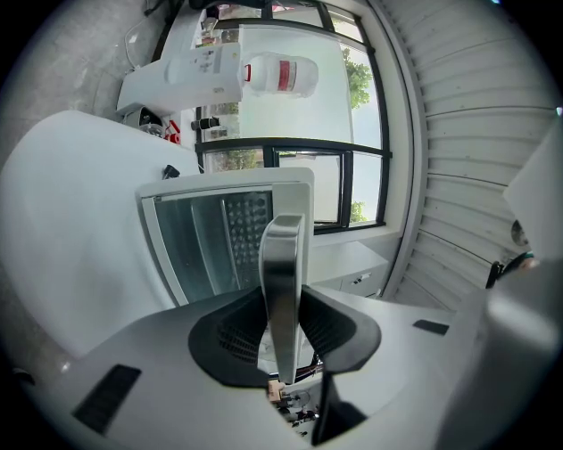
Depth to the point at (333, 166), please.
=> 141.2 centimetres
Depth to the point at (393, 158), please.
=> 136.5 centimetres
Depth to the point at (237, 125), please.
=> 109.8 centimetres
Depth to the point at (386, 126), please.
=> 128.2 centimetres
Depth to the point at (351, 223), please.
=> 165.3 centimetres
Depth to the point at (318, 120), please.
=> 119.4 centimetres
